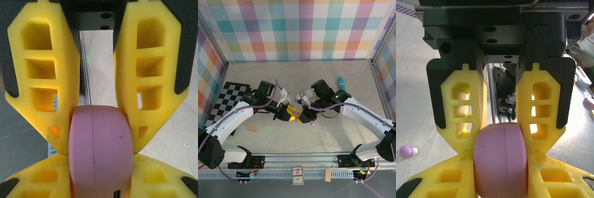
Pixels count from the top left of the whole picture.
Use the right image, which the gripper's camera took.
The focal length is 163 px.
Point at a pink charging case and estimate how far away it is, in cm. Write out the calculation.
Pixel: (499, 161)
Endpoints: (473, 160), (526, 160)
Span in pixels = 526 - 473 = 53 px
True span ≈ 2.4 cm
Distance = focal length × true span / span in pixels = 163 × 2.4 / 53 = 7.4 cm
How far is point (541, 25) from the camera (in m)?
0.078
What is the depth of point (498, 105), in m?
0.454
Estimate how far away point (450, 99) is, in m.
0.089
